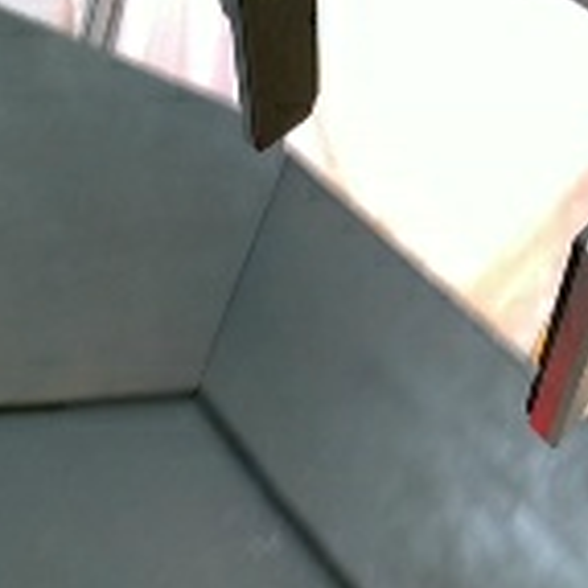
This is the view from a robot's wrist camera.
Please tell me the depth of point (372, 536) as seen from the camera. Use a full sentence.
The distance from the camera to point (372, 536) comes out to 18.1 in.
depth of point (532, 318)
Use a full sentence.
Along the camera's viewing axis, point (532, 318) is 23.8 in out.
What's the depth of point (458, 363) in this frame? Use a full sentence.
The camera is separated from point (458, 363) by 20.5 in.
